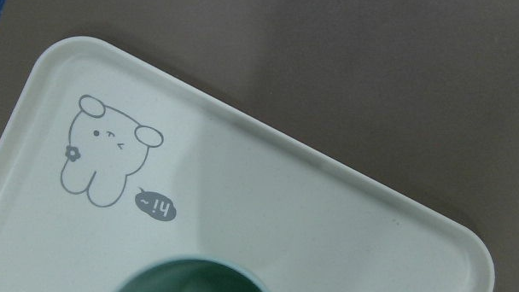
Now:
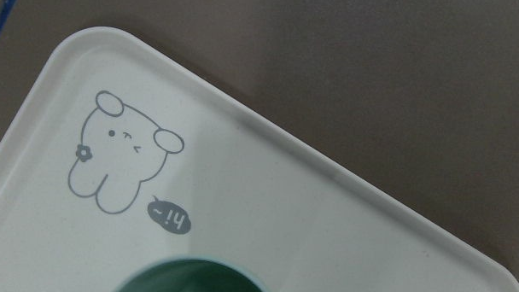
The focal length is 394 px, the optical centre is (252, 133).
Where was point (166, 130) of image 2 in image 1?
[146, 126]
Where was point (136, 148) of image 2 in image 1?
[119, 145]
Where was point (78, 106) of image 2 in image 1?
[63, 111]
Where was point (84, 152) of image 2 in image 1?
[72, 152]
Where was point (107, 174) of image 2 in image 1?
[95, 171]
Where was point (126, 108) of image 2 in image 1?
[107, 109]
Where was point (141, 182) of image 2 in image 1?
[127, 175]
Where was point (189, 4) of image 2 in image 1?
[157, 8]
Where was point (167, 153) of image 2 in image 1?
[148, 147]
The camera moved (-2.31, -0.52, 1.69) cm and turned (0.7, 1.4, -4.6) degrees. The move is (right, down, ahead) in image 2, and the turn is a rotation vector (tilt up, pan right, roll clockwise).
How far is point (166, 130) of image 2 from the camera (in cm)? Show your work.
Match in image 1: (146, 126)
Lens distortion: small
Corrected for the turn = (146, 126) rotated by (-0.7, -1.4, 4.6) degrees = (136, 122)
Shift in x = 136 - 166 = -30 px
Pixels from centre = 136 - 252 = -116 px
Depth = (focal length * move right - pixels from centre * move ahead) / shift = (394 * (-2.31) - (-116) * 1.69) / (-30) = (-910.14 - (-196.04)) / (-30) = -714.1 / (-30) = 23.8 cm
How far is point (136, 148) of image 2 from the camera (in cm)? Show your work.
Match in image 1: (119, 145)
Lens distortion: small
Corrected for the turn = (119, 145) rotated by (-0.7, -1.4, 4.6) degrees = (107, 139)
Shift in x = 107 - 136 = -29 px
Pixels from centre = 107 - 252 = -145 px
Depth = (focal length * move right - pixels from centre * move ahead) / shift = (394 * (-2.31) - (-145) * 1.69) / (-29) = (-910.14 - (-245.05)) / (-29) = -665.09 / (-29) = 22.9 cm
